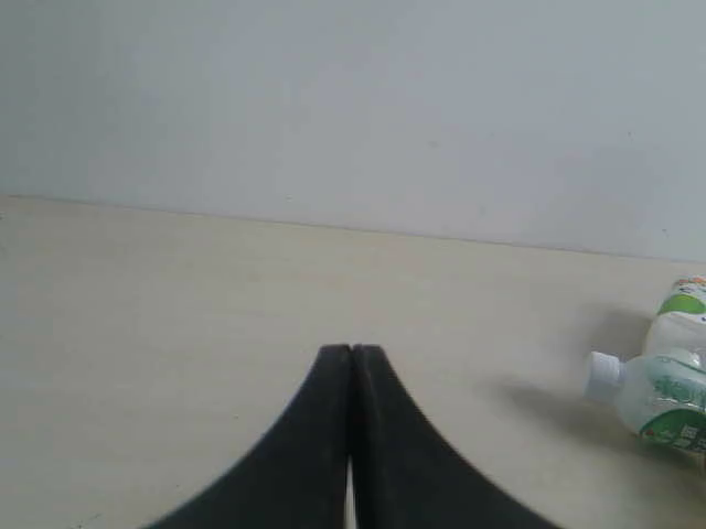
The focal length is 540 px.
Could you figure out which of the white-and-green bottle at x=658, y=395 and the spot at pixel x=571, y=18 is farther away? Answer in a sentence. Of the white-and-green bottle at x=658, y=395 and the spot at pixel x=571, y=18, the one farther from the camera is the spot at pixel x=571, y=18.
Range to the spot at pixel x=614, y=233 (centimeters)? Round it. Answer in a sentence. From the lens, the spot at pixel x=614, y=233 is about 75 centimeters away.
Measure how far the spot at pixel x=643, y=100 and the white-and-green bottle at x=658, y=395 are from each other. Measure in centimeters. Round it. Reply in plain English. Straight-line distance, the spot at pixel x=643, y=100 to the white-and-green bottle at x=658, y=395: 42 centimeters.
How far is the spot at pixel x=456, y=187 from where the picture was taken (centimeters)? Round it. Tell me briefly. The depth of the spot at pixel x=456, y=187 is 71 centimeters.
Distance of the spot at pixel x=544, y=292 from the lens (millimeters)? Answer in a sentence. The z-distance from the camera to the spot at pixel x=544, y=292 is 624 millimeters.
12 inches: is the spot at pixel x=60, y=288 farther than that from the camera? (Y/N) Y.
